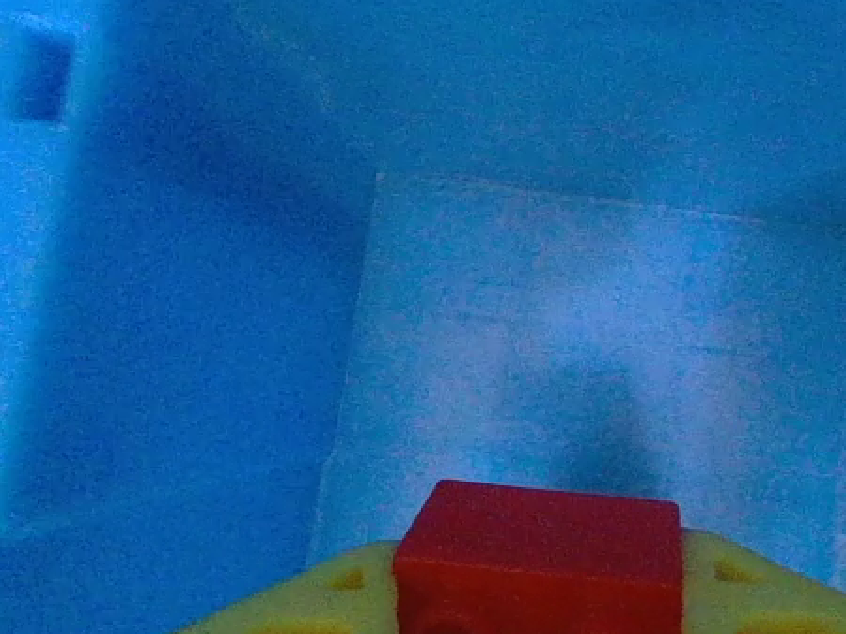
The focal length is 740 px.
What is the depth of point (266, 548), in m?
0.154
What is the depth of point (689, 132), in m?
0.143
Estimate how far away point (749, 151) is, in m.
0.148
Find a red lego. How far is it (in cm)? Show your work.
Location: (536, 597)
Endpoints: (399, 617), (679, 617)
Size in the image = 679 − 399 = 280 px
Actual size ≈ 2.8 cm
Depth = focal length × actual size ÷ size in the image = 740 × 2.8 ÷ 280 = 7.4 cm
